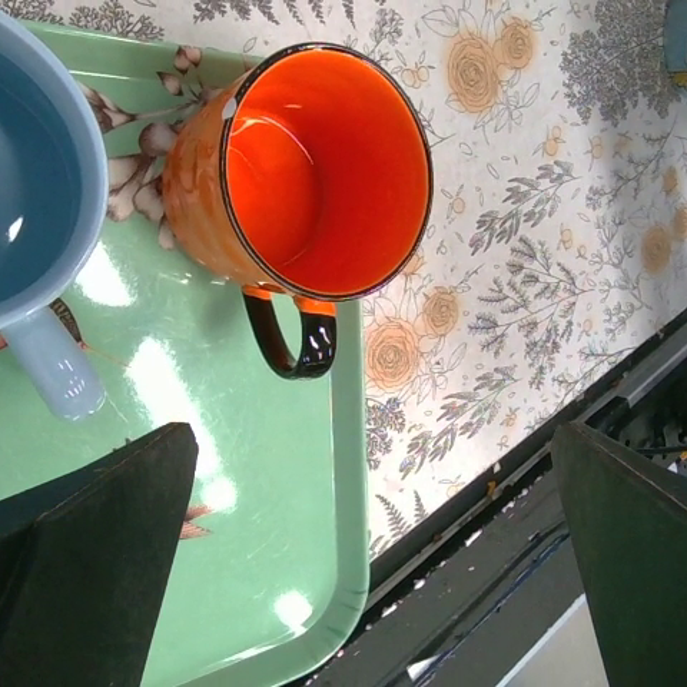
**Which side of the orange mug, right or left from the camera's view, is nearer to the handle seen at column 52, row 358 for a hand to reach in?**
Left.

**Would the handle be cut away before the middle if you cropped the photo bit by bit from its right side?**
No.

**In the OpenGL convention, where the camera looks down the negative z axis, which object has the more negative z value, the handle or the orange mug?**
The orange mug.

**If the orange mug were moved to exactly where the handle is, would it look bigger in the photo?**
Yes.

